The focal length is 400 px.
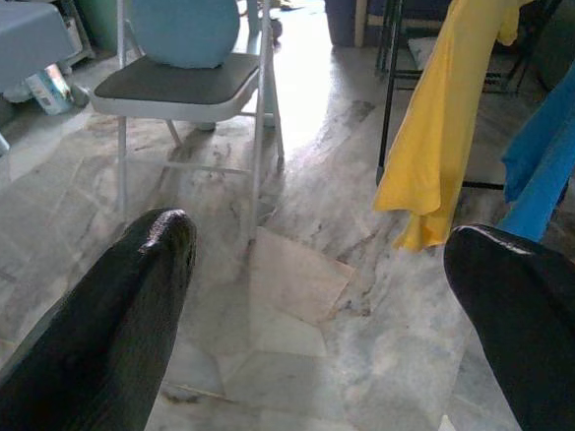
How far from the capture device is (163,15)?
38.79 inches

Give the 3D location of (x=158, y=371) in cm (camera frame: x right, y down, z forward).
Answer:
(-2.6, 3.2, 8.2)

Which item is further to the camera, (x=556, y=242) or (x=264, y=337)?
(x=556, y=242)

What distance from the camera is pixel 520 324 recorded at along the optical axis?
7.3 centimetres

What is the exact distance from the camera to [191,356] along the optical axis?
0.89 m

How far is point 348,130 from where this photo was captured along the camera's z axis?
1.51 m

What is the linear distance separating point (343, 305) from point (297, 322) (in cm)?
11.8

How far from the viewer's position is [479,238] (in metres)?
0.09

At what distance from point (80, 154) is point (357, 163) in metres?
0.97

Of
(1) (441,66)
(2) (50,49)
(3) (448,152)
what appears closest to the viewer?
(2) (50,49)

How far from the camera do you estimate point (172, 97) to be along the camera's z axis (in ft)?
2.96

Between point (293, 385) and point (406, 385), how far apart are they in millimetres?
235

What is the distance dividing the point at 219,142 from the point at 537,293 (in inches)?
57.51

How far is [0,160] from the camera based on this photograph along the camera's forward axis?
1.41 metres

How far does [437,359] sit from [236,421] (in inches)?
17.45

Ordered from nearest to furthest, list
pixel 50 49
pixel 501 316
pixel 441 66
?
pixel 501 316 → pixel 50 49 → pixel 441 66

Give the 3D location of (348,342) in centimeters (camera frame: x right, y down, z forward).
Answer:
(13.6, 28.6, 90.3)

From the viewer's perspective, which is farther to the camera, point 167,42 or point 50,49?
point 167,42

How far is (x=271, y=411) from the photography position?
810mm

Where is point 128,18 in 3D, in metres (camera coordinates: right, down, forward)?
(-0.428, -0.532, 1.080)

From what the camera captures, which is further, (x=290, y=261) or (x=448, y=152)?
(x=290, y=261)

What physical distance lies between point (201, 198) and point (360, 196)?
49.5 centimetres

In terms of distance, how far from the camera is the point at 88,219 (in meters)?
1.19
